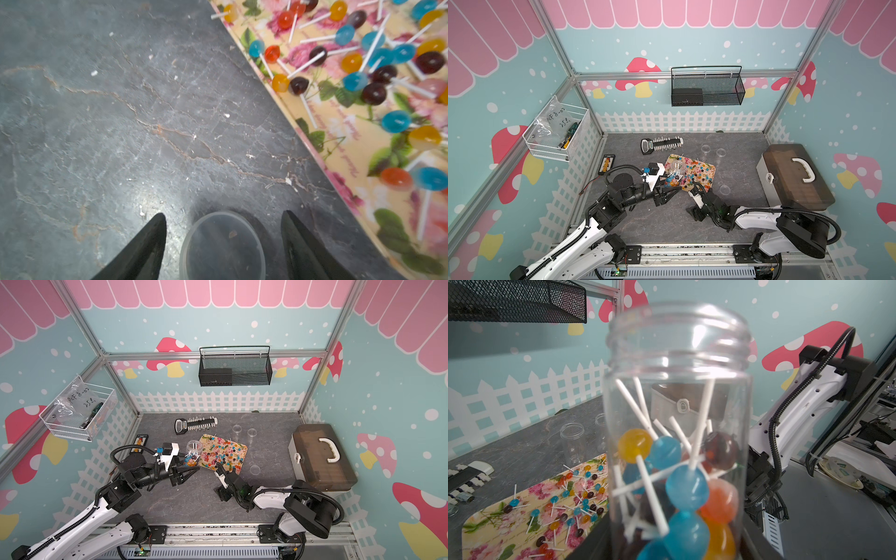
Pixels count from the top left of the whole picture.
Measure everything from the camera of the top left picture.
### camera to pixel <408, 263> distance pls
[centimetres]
10 centimetres

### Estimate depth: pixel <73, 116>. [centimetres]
17 centimetres

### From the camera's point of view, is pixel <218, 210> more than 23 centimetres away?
No

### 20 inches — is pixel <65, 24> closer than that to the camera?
Yes

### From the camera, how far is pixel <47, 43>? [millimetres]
223 millimetres

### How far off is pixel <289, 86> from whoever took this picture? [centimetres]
14 centimetres

